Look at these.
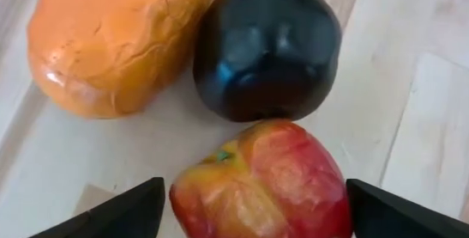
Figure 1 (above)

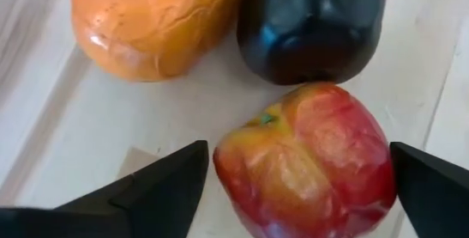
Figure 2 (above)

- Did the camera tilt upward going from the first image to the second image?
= no
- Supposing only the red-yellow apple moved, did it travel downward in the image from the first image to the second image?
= no
